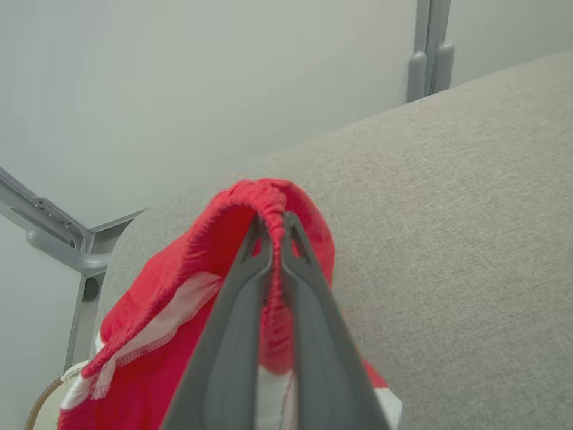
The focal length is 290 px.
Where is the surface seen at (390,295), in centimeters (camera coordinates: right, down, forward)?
(7.8, 6.1, 22.9)

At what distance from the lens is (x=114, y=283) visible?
324mm

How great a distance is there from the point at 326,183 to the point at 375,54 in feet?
1.438

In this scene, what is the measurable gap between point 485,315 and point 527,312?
0.086 ft

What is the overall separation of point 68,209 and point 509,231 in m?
0.921

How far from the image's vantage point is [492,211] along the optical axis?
9.91 inches

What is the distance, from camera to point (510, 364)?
0.188m

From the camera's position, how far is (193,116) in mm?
634

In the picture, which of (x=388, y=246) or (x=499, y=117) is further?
(x=499, y=117)

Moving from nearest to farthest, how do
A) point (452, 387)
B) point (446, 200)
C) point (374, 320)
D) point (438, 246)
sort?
point (452, 387) < point (374, 320) < point (438, 246) < point (446, 200)

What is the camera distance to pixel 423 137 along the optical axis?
32.8 centimetres

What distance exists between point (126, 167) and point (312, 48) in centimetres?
51.4

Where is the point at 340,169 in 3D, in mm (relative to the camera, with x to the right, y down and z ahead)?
(59, -50, 326)

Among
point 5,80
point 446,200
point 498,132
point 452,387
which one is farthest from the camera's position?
point 5,80

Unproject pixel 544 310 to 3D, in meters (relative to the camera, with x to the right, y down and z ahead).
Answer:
(0.171, 0.063, 0.201)

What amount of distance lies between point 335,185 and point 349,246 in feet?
0.257

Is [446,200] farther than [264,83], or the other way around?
[264,83]

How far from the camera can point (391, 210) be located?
0.904 ft

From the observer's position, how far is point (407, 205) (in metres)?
0.275

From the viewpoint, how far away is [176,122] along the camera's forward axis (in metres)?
0.638

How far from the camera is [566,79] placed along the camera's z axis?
338mm

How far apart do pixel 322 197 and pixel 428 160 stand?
0.371 ft
